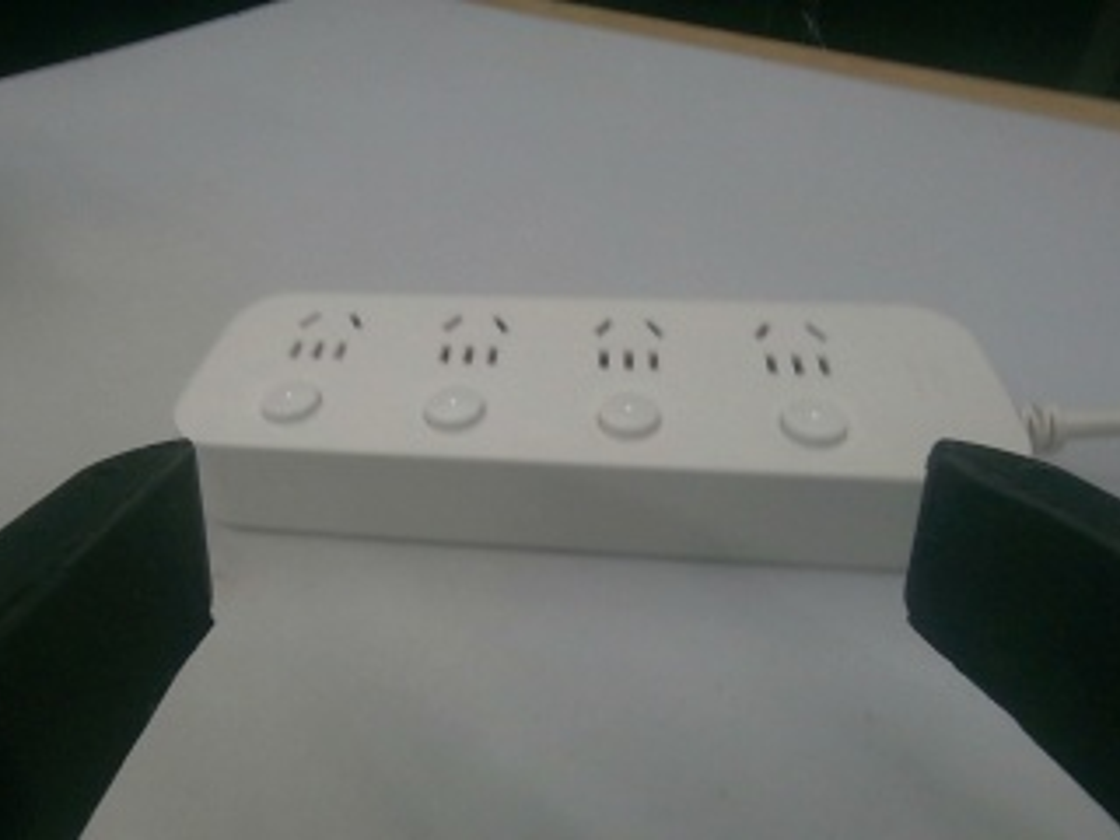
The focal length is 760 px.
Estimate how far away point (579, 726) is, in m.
0.16
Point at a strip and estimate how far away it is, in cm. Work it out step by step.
Position in the image: (593, 428)
Opposite edges: (184, 394), (1026, 447)
Apparent span = √((1026 − 184)² + (447 − 394)²) = 844 px
Real span ≈ 20.0 cm
Depth = focal length × real span / apparent span = 760 × 20.0 / 844 = 18.0 cm
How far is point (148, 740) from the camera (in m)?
0.16
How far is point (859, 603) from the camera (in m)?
0.18
